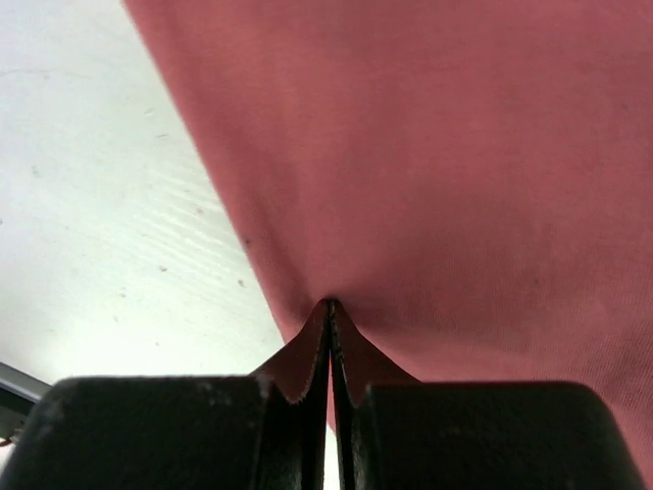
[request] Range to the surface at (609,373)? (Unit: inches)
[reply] 4.9 inches.
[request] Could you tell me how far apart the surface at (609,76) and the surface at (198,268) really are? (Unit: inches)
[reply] 5.6 inches.
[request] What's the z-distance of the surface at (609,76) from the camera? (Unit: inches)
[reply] 3.4 inches.
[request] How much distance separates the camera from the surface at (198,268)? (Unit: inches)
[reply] 6.3 inches.
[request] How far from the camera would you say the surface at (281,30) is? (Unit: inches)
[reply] 3.9 inches.
